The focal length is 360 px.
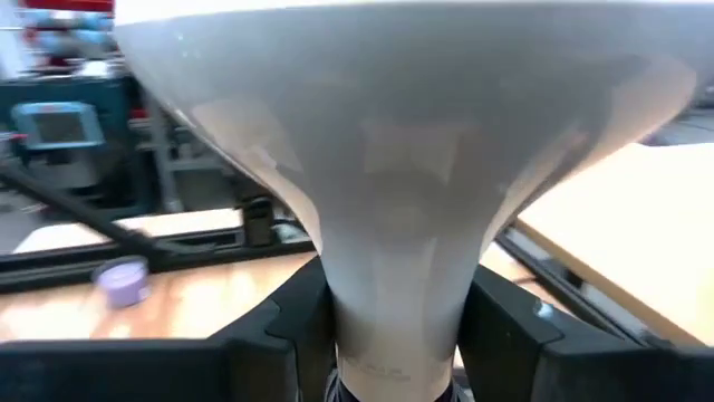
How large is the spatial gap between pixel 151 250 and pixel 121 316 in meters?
0.09

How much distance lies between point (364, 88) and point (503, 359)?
58mm

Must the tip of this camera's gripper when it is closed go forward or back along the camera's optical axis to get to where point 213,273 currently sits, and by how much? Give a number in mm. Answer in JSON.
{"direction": "forward", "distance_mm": 393}

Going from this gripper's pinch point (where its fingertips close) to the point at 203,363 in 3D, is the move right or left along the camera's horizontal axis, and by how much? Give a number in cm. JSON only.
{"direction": "left", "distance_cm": 2.5}

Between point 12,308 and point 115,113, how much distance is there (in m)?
1.93

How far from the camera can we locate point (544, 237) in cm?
58.5

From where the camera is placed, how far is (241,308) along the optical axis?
1.444ft

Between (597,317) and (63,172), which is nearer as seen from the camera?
(597,317)

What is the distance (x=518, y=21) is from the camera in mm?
41

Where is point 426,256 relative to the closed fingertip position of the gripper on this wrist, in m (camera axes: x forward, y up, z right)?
(-0.044, 0.009, 0.001)

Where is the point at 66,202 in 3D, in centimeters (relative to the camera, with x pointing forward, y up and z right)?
(43.0, -0.1, -35.7)

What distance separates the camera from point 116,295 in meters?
0.43

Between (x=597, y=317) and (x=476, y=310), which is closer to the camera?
(x=476, y=310)

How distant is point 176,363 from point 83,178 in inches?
103.17

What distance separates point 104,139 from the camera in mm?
2028

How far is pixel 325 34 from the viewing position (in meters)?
0.04

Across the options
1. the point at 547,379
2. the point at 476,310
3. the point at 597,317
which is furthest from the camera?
the point at 597,317

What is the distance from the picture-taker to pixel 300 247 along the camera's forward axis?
0.55 meters

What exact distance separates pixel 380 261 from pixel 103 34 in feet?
8.50

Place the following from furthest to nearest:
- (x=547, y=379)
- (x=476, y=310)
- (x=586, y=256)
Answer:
(x=586, y=256), (x=476, y=310), (x=547, y=379)

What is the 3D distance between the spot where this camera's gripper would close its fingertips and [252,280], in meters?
0.42

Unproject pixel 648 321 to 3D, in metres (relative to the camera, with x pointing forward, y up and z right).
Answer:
(0.433, -0.146, 0.351)

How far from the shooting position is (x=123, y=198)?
2185 mm

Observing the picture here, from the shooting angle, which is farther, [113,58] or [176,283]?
[113,58]

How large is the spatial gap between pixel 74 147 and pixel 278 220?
2.08 meters

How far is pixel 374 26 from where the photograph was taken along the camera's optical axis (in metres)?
0.04

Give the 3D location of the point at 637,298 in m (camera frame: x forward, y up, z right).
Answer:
(0.450, -0.123, 0.351)
